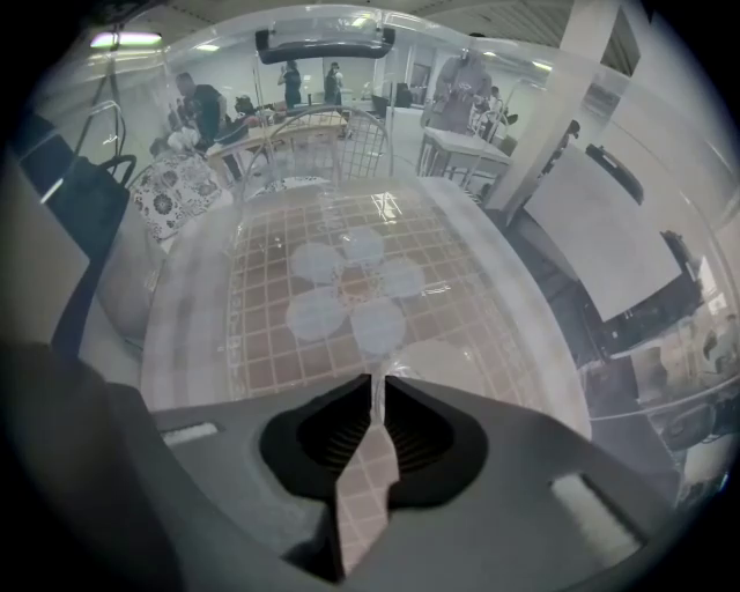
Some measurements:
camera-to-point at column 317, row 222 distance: 25.0 cm
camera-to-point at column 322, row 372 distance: 15.8 cm
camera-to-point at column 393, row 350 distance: 17.4 cm
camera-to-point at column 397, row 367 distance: 16.7 cm
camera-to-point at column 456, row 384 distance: 16.1 cm
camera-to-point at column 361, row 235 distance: 24.4 cm
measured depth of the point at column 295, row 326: 17.7 cm
